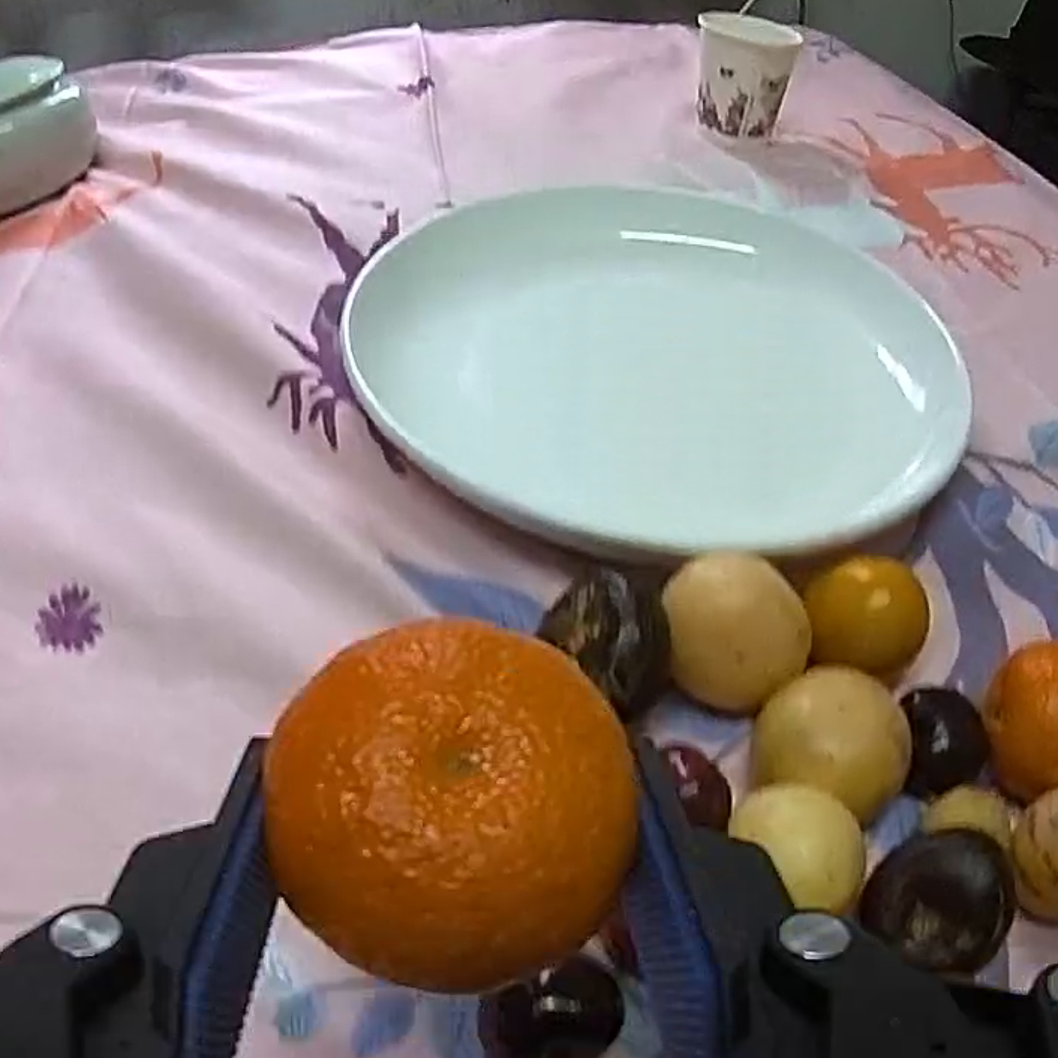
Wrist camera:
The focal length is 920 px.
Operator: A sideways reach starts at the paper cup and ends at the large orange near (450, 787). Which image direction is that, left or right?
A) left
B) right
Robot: A
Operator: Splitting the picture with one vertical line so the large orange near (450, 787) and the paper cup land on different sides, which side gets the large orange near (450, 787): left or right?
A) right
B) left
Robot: B
